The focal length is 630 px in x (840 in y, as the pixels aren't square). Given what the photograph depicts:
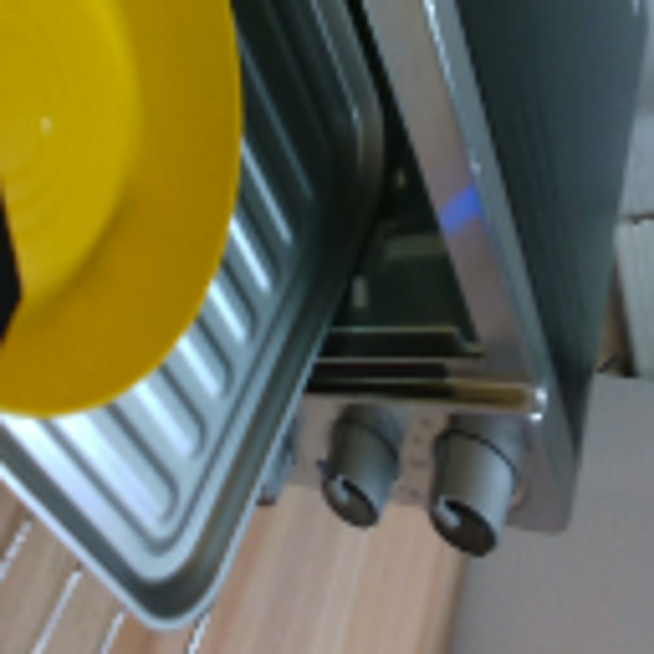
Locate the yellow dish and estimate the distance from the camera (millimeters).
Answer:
(104,181), 217 millimeters

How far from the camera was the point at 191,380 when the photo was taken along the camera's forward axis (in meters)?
0.25

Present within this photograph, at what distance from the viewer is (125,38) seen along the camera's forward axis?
217mm

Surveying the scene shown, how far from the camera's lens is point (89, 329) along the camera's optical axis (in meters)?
0.20

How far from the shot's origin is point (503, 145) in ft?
0.71

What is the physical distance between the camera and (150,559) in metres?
0.23

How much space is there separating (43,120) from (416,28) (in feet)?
0.40

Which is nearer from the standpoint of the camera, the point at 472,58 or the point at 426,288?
the point at 472,58

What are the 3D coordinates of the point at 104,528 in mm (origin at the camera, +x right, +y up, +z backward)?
(-77, -53, -220)

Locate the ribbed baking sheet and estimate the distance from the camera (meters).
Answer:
(242, 385), 0.265 meters

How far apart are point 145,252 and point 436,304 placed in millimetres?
122

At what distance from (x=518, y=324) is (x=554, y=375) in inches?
1.43

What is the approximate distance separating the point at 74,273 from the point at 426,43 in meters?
0.12

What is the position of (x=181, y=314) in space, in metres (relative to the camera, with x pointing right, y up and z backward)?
(-0.045, 0.003, -0.195)

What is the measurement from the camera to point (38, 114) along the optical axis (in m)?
0.21

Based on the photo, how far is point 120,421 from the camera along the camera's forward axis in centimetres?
22.5

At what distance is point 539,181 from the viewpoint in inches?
9.71
